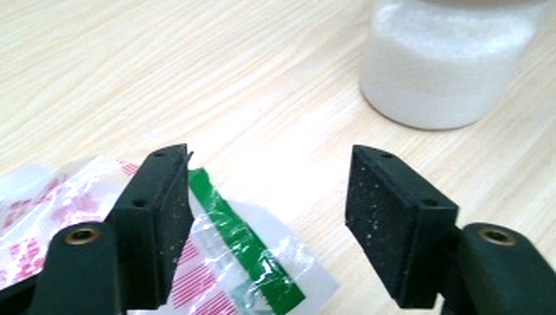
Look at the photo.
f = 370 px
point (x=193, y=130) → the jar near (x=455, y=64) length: 146 mm
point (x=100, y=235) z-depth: 68 mm
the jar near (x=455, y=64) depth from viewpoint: 180 mm
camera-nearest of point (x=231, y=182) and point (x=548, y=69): point (x=231, y=182)
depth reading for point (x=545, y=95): 232 mm
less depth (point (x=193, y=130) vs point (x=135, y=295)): point (x=135, y=295)
